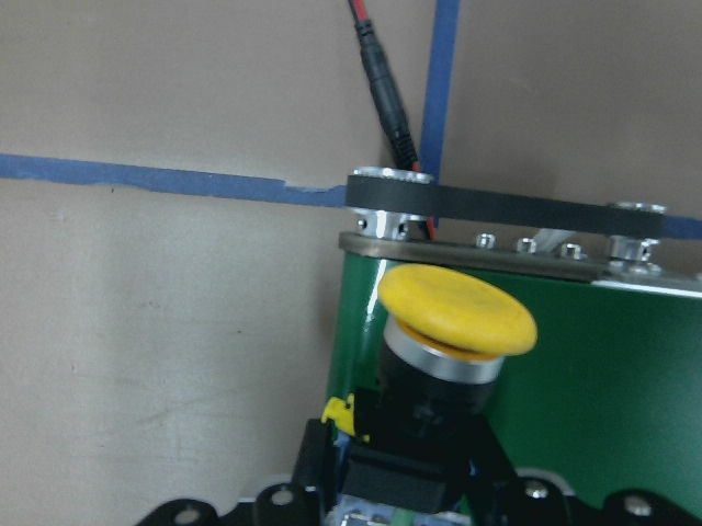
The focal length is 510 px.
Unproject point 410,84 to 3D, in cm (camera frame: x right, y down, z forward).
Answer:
(2.4, -7.7, 21.7)

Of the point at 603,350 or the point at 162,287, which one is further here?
the point at 162,287

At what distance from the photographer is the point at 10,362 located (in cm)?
22.8

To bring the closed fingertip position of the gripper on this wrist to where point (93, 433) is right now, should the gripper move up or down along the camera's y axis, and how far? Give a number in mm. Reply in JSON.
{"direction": "down", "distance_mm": 21}

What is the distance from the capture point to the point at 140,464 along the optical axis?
23.9cm

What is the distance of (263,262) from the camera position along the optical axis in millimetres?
227

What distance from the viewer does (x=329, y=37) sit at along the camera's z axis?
0.213 meters

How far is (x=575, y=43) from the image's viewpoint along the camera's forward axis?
0.717 feet

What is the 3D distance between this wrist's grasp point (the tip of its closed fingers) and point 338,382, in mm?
26

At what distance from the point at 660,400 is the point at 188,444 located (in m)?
0.196

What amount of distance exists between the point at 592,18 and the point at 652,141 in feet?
0.198

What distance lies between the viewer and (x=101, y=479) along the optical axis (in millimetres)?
239

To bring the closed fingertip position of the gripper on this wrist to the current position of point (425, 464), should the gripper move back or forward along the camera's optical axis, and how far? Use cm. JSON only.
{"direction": "back", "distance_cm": 3.3}

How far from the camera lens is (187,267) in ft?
0.739

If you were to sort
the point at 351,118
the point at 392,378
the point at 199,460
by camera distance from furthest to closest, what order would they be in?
the point at 199,460, the point at 351,118, the point at 392,378

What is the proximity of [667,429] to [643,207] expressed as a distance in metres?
0.078

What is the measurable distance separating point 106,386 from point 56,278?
0.053m

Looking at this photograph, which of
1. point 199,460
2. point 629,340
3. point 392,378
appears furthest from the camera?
point 199,460

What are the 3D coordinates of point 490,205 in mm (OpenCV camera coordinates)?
(44, -19, 162)

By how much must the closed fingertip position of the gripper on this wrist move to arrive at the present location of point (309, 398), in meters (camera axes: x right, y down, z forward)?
(-0.033, 0.005, 0.077)

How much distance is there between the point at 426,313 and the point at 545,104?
139mm

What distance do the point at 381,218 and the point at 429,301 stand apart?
35 millimetres

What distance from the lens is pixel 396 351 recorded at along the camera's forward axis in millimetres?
136

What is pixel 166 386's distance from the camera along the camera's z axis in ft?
0.765

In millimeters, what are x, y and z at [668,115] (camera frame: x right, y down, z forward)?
(140, -67, 226)

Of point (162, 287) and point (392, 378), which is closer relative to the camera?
point (392, 378)
